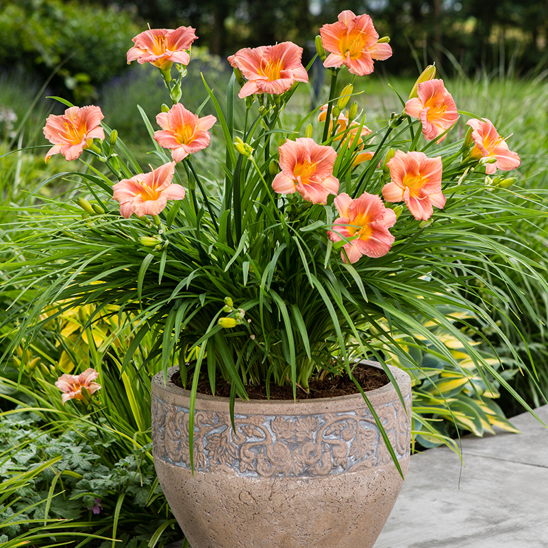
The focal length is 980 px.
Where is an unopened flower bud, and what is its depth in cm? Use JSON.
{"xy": [422, 79], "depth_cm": 132.4}
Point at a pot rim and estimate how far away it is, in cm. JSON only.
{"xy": [270, 405], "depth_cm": 131.5}
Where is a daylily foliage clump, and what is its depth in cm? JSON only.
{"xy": [282, 216], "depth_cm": 131.3}
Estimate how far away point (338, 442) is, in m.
1.326
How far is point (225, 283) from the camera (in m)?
1.337
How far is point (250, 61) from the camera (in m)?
1.279
